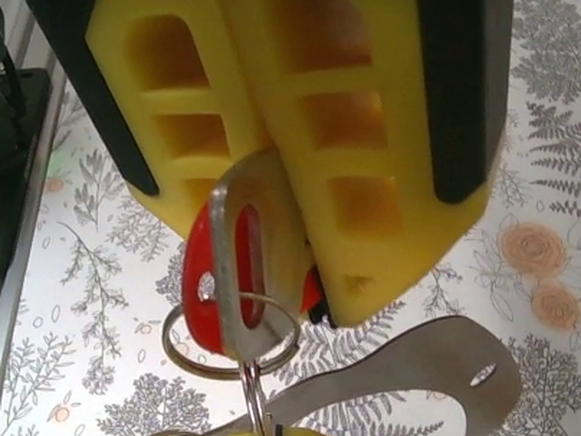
Question: What's the range from the camera to the red key at pixel (206, 279)? Tell me briefly.
Answer: The red key at pixel (206, 279) sits 7 centimeters from the camera.

Question: From this vantage point, how far off is pixel (133, 117)? Tell me briefly.
Answer: From the viewpoint of this photo, pixel (133, 117) is 8 centimeters away.

Question: Pixel (61, 203) vs pixel (243, 302): is the first one nearer the camera? Answer yes or no.
Answer: No

Question: distance camera pixel (150, 66)
Tell me briefly.
Answer: Pixel (150, 66) has a depth from the camera of 7 centimeters.

Question: I want to know how far pixel (61, 203) is from the red key at pixel (206, 279). Tell me briefly.
Answer: Taking depth into account, pixel (61, 203) and the red key at pixel (206, 279) are 35 centimeters apart.

Question: Which of pixel (39, 84) and pixel (299, 242) is the camera farther from? Tell me briefly.
Answer: Looking at pixel (39, 84) and pixel (299, 242), the one further back is pixel (39, 84).

Question: Checking: how far is pixel (133, 117) from pixel (243, 302)? Tell me briefly.
Answer: The segment joining pixel (133, 117) and pixel (243, 302) has a length of 3 centimeters.

